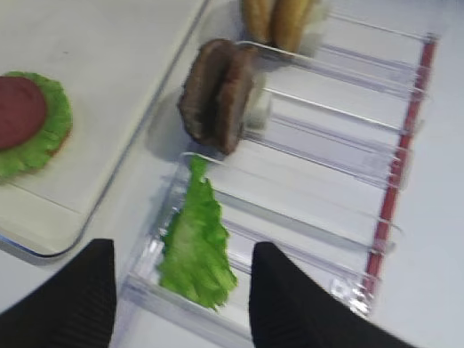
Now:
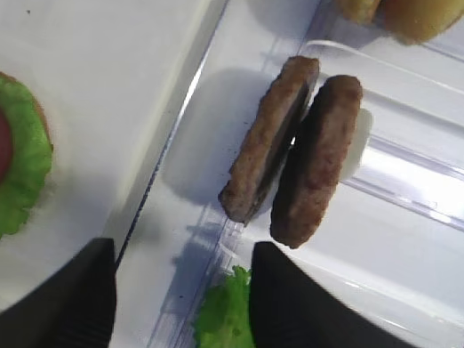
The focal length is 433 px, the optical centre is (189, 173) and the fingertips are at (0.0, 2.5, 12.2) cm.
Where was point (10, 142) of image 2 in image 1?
[45, 111]
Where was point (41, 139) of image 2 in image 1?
[65, 110]
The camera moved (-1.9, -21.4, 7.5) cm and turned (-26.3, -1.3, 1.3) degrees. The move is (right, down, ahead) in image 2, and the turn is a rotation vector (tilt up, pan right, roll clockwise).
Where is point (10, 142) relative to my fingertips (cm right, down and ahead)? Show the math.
Same point in image 1: (45, 111)
Lens distortion: small
Corrected for the turn = (45, 111) rotated by (26.3, 1.3, -1.3) degrees = (25, -118)
Shift in y = -118 - 142 = -260 px
Pixels from centre = -118 - 173 = -291 px
Depth = (focal length * move down - pixels from centre * move ahead) / shift = (433 * (-21.4) - (-291) * 7.5) / (-260) = (-9266.2 - (-2182.5)) / (-260) = -7083.7 / (-260) = 27.2 cm
Right of the camera = (x - centre x) * depth / focal length = (10 - 189) * 27.2 / 433 = -11.2 cm
Down from the camera = (y - centre y) * depth / focal length = (142 - 173) * 27.2 / 433 = -1.9 cm
From the fingertips = (right, down, depth) - fingertips = (-11.2, -1.9, 27.2) - (0.0, 2.5, 12.2) = (-11.2, -4.4, 15.0) cm
Between the fingers? no
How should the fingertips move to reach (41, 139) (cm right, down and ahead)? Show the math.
Same point in image 1: (65, 110)
Lens distortion: small
Corrected for the turn = (65, 110) rotated by (26.3, 1.3, -1.3) degrees = (48, -120)
Shift in y = -120 - 139 = -259 px
Pixels from centre = -120 - 173 = -293 px
Depth = (focal length * move down - pixels from centre * move ahead) / shift = (433 * (-21.4) - (-293) * 7.5) / (-259) = (-9266.2 - (-2197.5)) / (-259) = -7068.7 / (-259) = 27.3 cm
Right of the camera = (x - centre x) * depth / focal length = (41 - 189) * 27.3 / 433 = -9.3 cm
Down from the camera = (y - centre y) * depth / focal length = (139 - 173) * 27.3 / 433 = -2.1 cm
From the fingertips = (right, down, depth) - fingertips = (-9.3, -2.1, 27.3) - (0.0, 2.5, 12.2) = (-9.3, -4.6, 15.1) cm
Between the fingers? no
